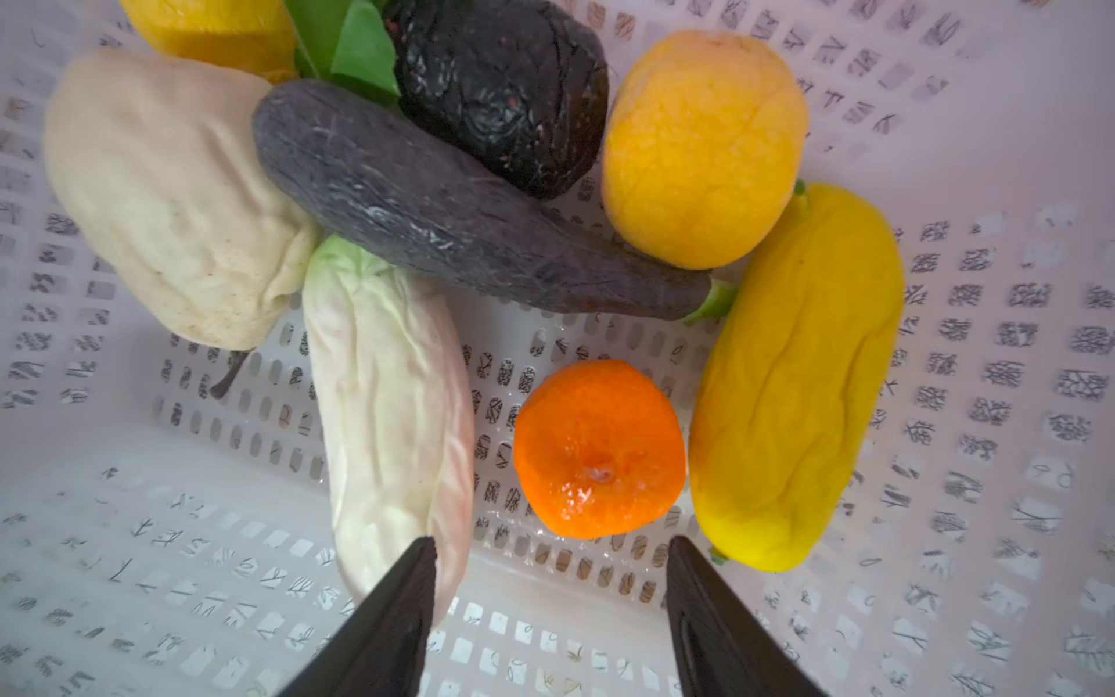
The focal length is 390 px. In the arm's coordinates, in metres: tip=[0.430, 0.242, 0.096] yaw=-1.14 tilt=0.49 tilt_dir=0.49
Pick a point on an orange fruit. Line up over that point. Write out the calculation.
Orange fruit: at (598, 431)
Where the gripper would land: (550, 511)
Error right in the image ≈ 0.015 m
Error up in the image ≈ 0.024 m
Image right, in the arm's axes = (cos(yaw), sin(yaw)) = (cos(-1.14), sin(-1.14)) = (0.418, -0.909)
Image up, in the arm's axes = (-sin(yaw), cos(yaw)) = (0.909, 0.418)
Move = error right * image right + error up * image up = 0.015 * (0.418, -0.909) + 0.024 * (0.909, 0.418) = (0.028, -0.004) m
Target = tip + move = (0.430, 0.242) + (0.028, -0.004) = (0.458, 0.238) m
Length of the move = sqrt(0.028^2 + (-0.004)^2) = 0.028 m
Lined up already (within 0.02 m)? 0.028 >= 0.02, so no
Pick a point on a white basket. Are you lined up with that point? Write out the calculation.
White basket: at (172, 586)
Where the gripper would land: (550, 511)
Error right in the image ≈ -0.127 m
Error up in the image ≈ -0.025 m
Image right, in the arm's axes = (cos(yaw), sin(yaw)) = (cos(-1.14), sin(-1.14)) = (0.418, -0.909)
Image up, in the arm's axes = (-sin(yaw), cos(yaw)) = (0.909, 0.418)
Move = error right * image right + error up * image up = -0.127 * (0.418, -0.909) + (-0.025) * (0.909, 0.418) = (-0.076, 0.105) m
Target = tip + move = (0.430, 0.242) + (-0.076, 0.105) = (0.354, 0.347) m
Length of the move = sqrt((-0.076)^2 + 0.105^2) = 0.130 m
Lined up (within 0.02 m)? 0.130 >= 0.02, so no
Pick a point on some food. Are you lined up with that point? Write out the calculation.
Food: at (710, 112)
Where the gripper would land: (550, 511)
Error right in the image ≈ 0.043 m
Error up in the image ≈ 0.106 m
Image right, in the arm's axes = (cos(yaw), sin(yaw)) = (cos(-1.14), sin(-1.14)) = (0.418, -0.909)
Image up, in the arm's axes = (-sin(yaw), cos(yaw)) = (0.909, 0.418)
Move = error right * image right + error up * image up = 0.043 * (0.418, -0.909) + 0.106 * (0.909, 0.418) = (0.114, 0.005) m
Target = tip + move = (0.430, 0.242) + (0.114, 0.005) = (0.544, 0.247) m
Length of the move = sqrt(0.114^2 + 0.005^2) = 0.114 m
Lined up (within 0.02 m)? 0.114 >= 0.02, so no
